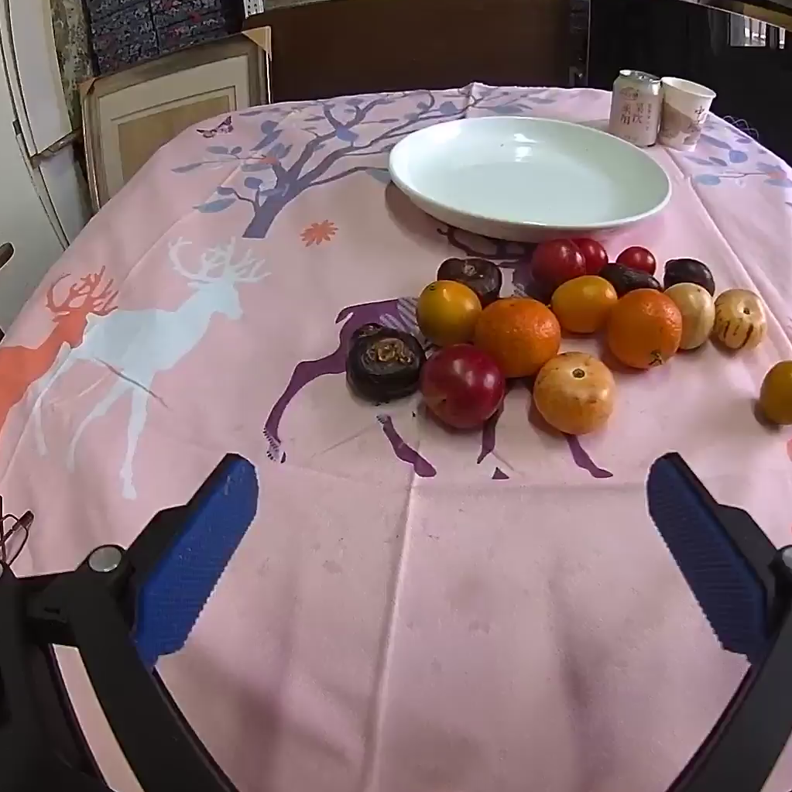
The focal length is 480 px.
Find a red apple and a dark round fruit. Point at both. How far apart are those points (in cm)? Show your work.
Red apple: at (460, 380), depth ~ 22.2 cm
Dark round fruit: at (481, 276), depth ~ 30.3 cm
Offset across the image ~ 5.9 cm
Depth offset = 30.3 - 22.2 = 8.1 cm
Straight-line distance = sqrt(offset across the image**2 + depth offset**2) = sqrt(5.9**2 + 8.1**2) = 10.0 cm
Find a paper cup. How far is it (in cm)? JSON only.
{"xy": [684, 101], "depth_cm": 48.8}
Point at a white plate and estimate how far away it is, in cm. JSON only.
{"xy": [503, 178], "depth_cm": 44.0}
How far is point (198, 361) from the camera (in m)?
0.269
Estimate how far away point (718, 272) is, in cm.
33.7
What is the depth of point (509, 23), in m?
1.089
